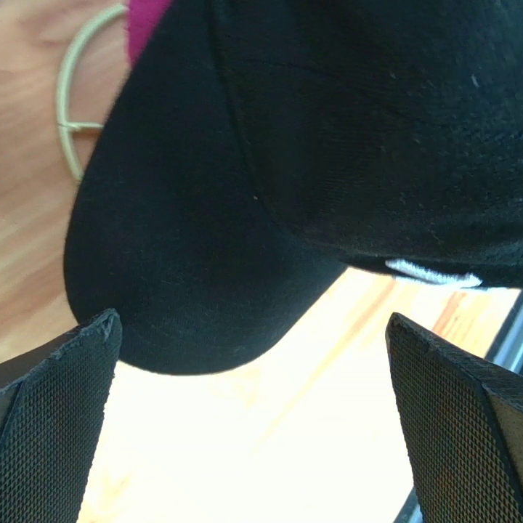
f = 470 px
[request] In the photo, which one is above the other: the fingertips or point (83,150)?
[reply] point (83,150)
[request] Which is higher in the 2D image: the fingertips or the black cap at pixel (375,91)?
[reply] the black cap at pixel (375,91)
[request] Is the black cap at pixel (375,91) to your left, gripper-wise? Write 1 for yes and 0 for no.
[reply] 0
